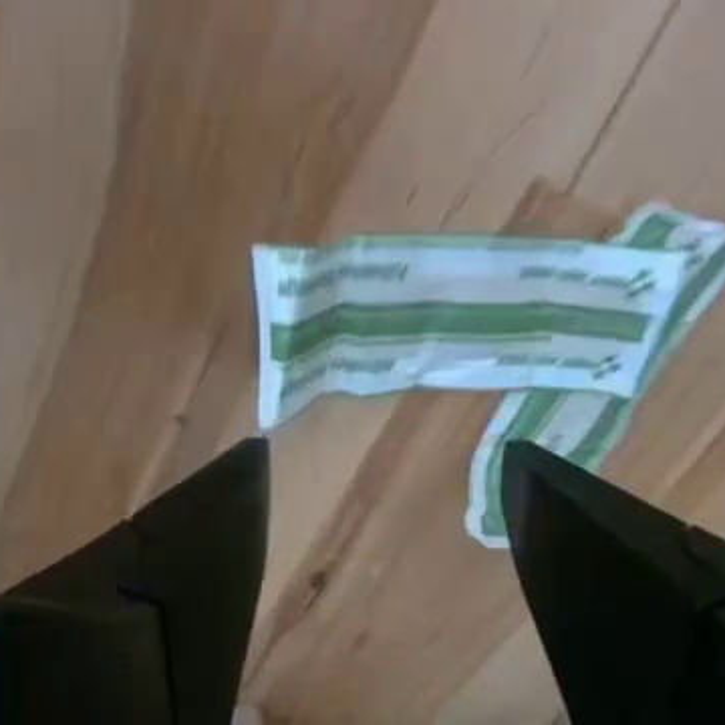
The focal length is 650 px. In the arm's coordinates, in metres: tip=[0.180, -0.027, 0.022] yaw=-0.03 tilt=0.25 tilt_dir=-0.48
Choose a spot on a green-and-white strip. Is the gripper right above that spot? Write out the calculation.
Green-and-white strip: pixel (458, 321)
Going straight down, the gripper lands at: (348, 397)
Gap right in the picture ≈ 0.023 m
Gap up in the picture ≈ 0.016 m
Picture right, in the arm's axes = (cos(yaw), sin(yaw)) = (cos(-0.03), sin(-0.03)) = (1.000, -0.030)
Picture up, in the arm's axes = (-sin(yaw), cos(yaw)) = (0.030, 1.000)
Move = gap right × picture right + gap up × picture up = 0.023 × (1.000, -0.030) + 0.016 × (0.030, 1.000) = (0.023, 0.015) m
Target = tip + move = (0.180, -0.027) + (0.023, 0.015) = (0.203, -0.012) m
Length of the move = √(0.023² + 0.015²) = 0.027 m
Lined up (within 0.02 m)? 0.027 ≥ 0.02, so no
